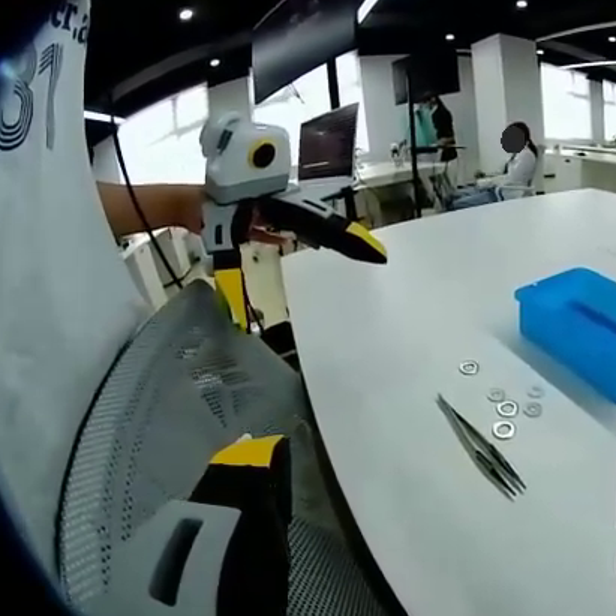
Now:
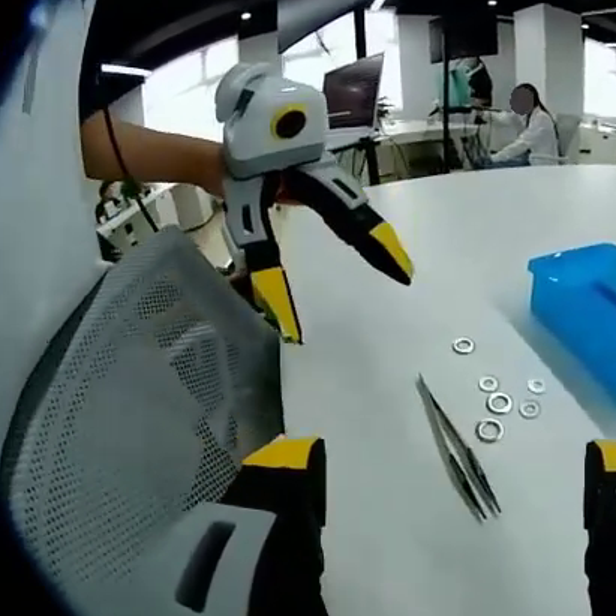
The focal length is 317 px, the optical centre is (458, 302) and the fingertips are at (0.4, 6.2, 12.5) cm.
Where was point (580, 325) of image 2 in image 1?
[564, 338]
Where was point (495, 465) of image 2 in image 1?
[513, 455]
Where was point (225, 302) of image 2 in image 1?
[251, 349]
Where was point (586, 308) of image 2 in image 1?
[567, 324]
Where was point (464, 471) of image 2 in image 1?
[490, 462]
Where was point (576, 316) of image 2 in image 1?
[559, 332]
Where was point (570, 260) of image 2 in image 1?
[547, 286]
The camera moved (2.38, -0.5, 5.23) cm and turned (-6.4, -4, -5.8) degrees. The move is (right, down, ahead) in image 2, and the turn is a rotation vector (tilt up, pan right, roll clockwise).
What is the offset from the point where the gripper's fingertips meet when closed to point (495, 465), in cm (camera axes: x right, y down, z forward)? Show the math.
Same point in image 1: (513, 455)
Lens distortion: noticeable, but triangulation still works here
Without the rotation = (513, 455) rotated by (6.4, 4, 5.8) degrees = (519, 421)
Disparity in y = 421 - 465 = -44 px
Pixels from centre = 421 - 302 = 119 px
Depth = (focal length * move down - pixels from centre * move ahead) / disparity = (317 * (-0.5) - 119 * 5.23) / (-44) = (-158.5 - 622.37) / (-44) = -780.87 / (-44) = 17.7 cm
Right of the camera ≈ 2.3 cm
Down from the camera ≈ 10.1 cm
Offset = (right, down, depth) - fingertips = (2.3, 10.1, 17.7) - (0.4, 6.2, 12.5) = (1.9, 3.9, 5.2) cm
If I closed now, would that point be between the fingertips? no
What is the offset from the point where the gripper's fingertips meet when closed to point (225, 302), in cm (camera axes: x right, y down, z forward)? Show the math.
Same point in image 1: (251, 349)
Lens distortion: too large to triangulate
Estimated depth ≈ 23.7 cm
Right of the camera ≈ -21.6 cm
Down from the camera ≈ 0.0 cm
Offset = (right, down, depth) - fingertips = (-21.6, 0.0, 23.7) - (0.4, 6.2, 12.5) = (-22.0, -6.2, 11.2) cm
If I closed now, would that point be between the fingertips? no
